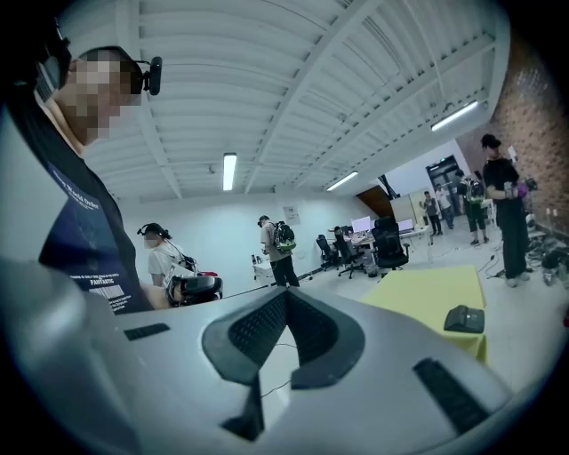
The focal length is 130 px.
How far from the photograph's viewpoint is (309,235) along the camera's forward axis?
4181 millimetres

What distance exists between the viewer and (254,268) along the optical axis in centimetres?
329.5

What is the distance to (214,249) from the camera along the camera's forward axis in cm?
301.4

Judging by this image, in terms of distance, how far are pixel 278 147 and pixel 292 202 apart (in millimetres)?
1958

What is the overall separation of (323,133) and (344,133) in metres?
0.478

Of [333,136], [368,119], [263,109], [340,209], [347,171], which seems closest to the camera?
[263,109]

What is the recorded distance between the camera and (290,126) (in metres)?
1.947

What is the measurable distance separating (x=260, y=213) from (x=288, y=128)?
2325mm

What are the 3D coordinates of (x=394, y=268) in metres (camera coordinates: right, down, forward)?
(1.778, 0.765, 1.797)

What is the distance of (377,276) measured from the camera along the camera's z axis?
2341 mm

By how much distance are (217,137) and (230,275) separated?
2.935 m

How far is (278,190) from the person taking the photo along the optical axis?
4.076 meters

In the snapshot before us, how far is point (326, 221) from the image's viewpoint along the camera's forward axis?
181.75 inches

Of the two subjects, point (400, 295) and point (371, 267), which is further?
point (371, 267)

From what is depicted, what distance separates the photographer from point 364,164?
11.726 feet

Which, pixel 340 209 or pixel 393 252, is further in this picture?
pixel 340 209

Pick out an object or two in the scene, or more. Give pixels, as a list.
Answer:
- yellow cloth [425, 299]
- calculator [465, 319]

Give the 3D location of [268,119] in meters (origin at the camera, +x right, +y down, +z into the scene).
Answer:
(-0.259, -1.540, 1.712)
